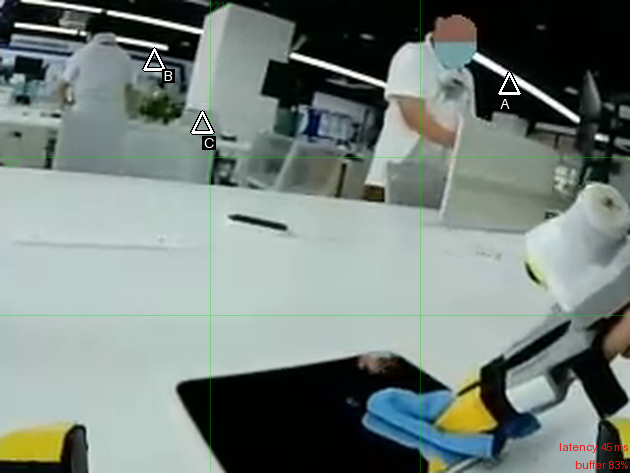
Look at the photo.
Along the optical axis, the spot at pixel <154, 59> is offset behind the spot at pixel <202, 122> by one hundred fifty centimetres.
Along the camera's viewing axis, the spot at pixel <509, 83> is five hundred fifty centimetres out.
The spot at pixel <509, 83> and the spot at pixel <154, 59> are five hundred twenty-five centimetres apart.
